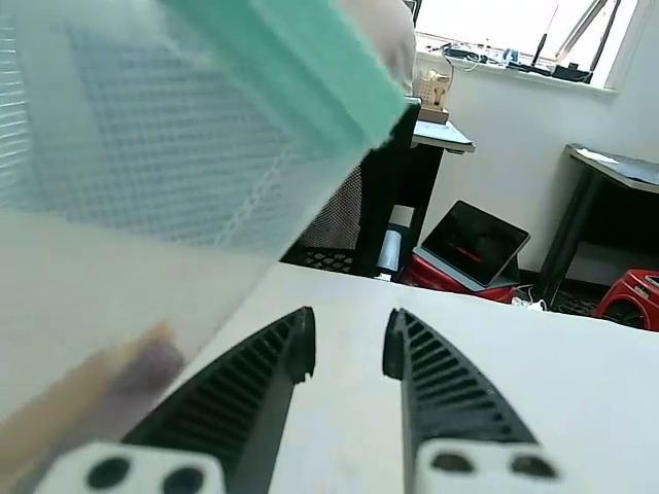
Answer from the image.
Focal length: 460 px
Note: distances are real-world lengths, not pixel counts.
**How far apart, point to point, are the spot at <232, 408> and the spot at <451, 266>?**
roughly 1516 mm

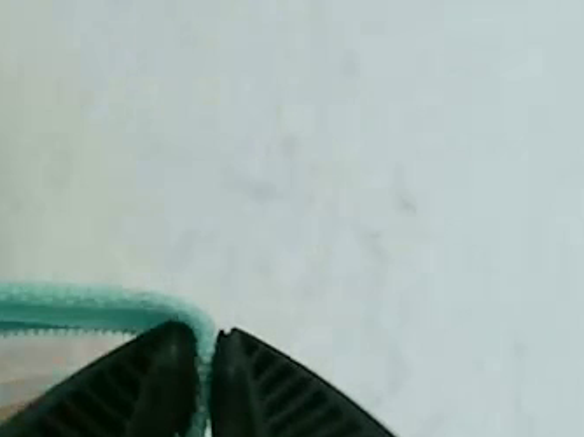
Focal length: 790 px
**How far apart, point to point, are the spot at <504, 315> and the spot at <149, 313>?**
roughly 213 mm

